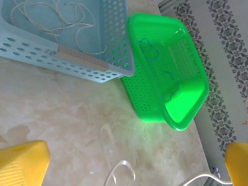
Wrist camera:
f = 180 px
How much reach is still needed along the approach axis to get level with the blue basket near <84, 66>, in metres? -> 0.166 m.
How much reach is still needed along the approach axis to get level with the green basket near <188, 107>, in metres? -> 0.320 m.
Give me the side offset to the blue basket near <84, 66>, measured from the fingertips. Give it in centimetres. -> Left: 7.3 cm.
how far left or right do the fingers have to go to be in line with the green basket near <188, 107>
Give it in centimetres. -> Right: 13.3 cm.
